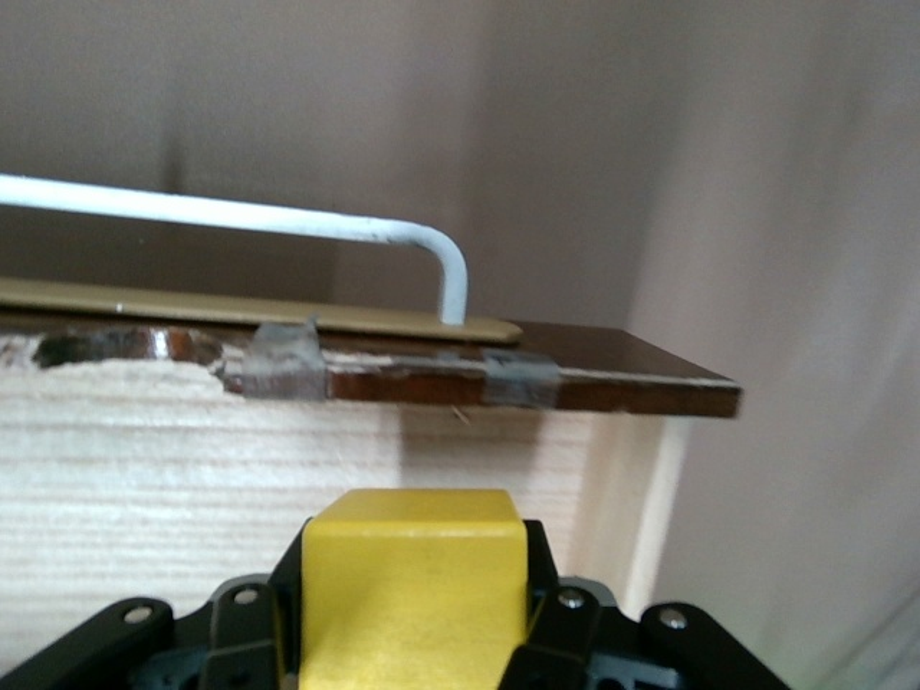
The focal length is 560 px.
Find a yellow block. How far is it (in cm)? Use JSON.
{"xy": [417, 571], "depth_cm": 12.4}
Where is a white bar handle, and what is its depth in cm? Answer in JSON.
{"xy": [30, 193], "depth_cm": 15.2}
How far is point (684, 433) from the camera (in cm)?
18.4
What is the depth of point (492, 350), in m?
0.163
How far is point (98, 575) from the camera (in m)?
0.223
